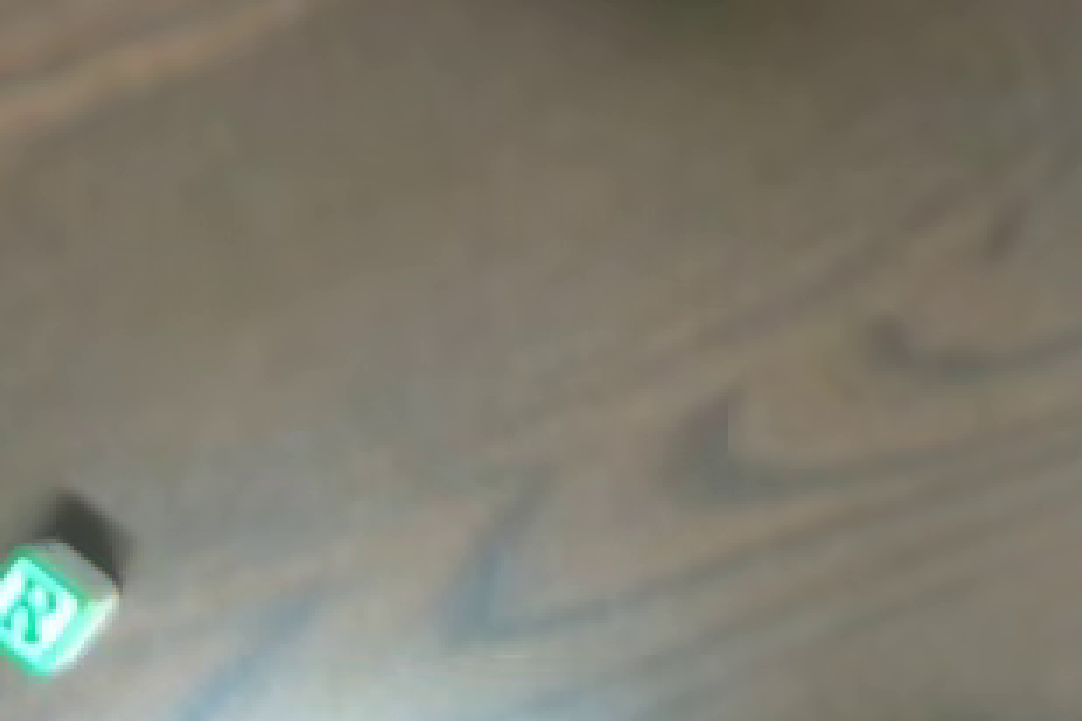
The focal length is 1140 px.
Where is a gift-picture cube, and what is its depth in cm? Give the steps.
Position in the image: (40, 614)
Edge pixels: (12, 655), (80, 557)
Size in pixels = √((80 − 12)² + (655 − 557)²) = 119 px
True size ≈ 3.6 cm
Depth = focal length × true size / size in pixels = 1140 × 3.6 / 119 = 34.5 cm
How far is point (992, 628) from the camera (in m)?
0.385
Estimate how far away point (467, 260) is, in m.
0.393
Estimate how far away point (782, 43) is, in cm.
39.9
